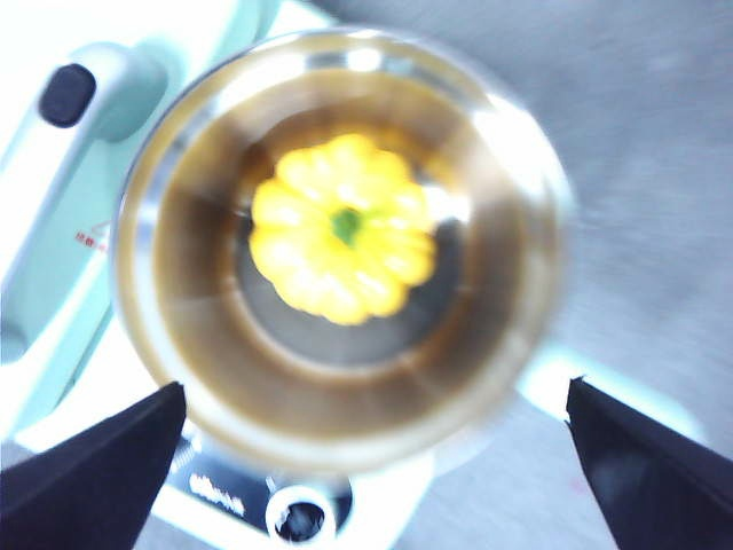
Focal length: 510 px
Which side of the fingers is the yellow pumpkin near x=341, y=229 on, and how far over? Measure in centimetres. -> left: 1.4
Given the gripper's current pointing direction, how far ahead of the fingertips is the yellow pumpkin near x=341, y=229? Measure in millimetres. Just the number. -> 93
